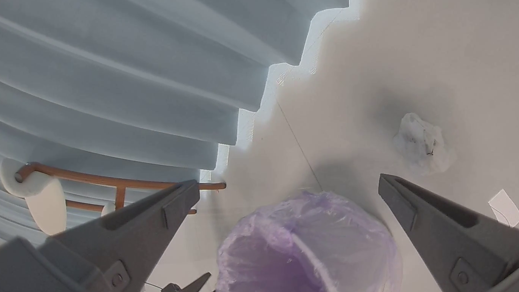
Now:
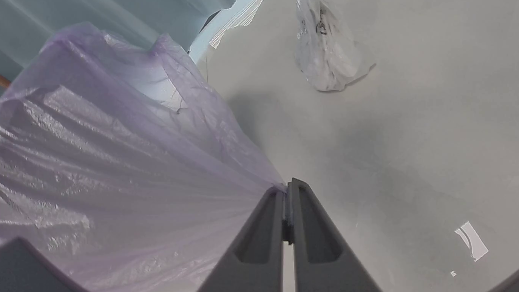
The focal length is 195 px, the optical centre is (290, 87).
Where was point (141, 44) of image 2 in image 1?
[211, 104]
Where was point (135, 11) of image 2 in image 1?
[208, 87]
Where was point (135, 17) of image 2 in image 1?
[210, 92]
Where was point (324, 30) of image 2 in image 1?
[432, 153]
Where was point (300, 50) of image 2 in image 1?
[405, 149]
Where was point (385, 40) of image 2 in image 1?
[462, 140]
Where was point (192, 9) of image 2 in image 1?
[256, 65]
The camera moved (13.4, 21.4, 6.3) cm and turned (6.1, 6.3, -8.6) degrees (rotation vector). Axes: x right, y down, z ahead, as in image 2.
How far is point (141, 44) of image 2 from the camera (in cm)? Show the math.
In image 1: (211, 104)
Lens distortion: too large to triangulate
Depth by eye ≈ 52.6 cm
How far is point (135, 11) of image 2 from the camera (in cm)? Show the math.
In image 1: (208, 87)
Lens distortion: too large to triangulate
Depth by eye ≈ 40.9 cm
